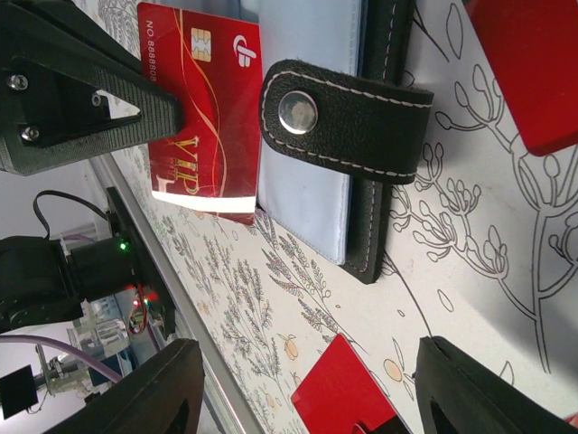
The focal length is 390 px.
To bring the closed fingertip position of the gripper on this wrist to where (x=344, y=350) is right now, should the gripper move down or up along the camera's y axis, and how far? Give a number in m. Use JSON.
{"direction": "down", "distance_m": 0.020}

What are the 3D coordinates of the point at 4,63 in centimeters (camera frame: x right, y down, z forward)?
(-10.8, -5.8, 15.2)

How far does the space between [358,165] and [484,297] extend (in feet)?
0.156

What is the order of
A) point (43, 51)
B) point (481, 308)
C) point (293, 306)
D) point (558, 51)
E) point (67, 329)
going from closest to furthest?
point (558, 51) < point (481, 308) < point (43, 51) < point (293, 306) < point (67, 329)

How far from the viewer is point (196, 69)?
0.501 feet

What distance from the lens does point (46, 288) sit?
0.369 meters

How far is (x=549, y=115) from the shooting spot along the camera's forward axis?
7.3 centimetres

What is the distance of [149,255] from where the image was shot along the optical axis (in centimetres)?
42.2

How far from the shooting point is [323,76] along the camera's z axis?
0.266 feet

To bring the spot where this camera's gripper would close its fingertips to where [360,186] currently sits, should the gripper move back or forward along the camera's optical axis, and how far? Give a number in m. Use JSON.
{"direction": "forward", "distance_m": 0.021}

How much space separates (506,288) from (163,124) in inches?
5.42

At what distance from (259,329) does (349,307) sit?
3.80 inches

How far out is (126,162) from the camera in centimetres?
40.8

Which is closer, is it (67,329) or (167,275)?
(167,275)

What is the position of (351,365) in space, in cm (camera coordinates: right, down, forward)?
(2.5, 6.0, 15.5)

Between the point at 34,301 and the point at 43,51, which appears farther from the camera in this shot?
the point at 34,301

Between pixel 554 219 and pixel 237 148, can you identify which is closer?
pixel 554 219

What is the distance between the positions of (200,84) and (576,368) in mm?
149

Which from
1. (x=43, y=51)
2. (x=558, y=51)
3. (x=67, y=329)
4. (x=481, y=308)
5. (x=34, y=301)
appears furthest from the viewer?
(x=67, y=329)

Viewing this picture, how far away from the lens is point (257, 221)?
19.2 centimetres

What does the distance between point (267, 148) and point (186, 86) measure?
4.2 centimetres

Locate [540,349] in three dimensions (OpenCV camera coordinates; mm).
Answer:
(59, 31, 87)

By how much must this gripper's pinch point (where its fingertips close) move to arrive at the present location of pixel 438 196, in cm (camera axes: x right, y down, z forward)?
(3.3, -4.0, 0.6)

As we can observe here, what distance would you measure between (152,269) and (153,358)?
1.146ft

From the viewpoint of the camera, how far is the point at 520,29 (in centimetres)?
7.4

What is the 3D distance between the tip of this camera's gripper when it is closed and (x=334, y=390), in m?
0.089

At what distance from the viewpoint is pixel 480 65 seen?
0.269 feet
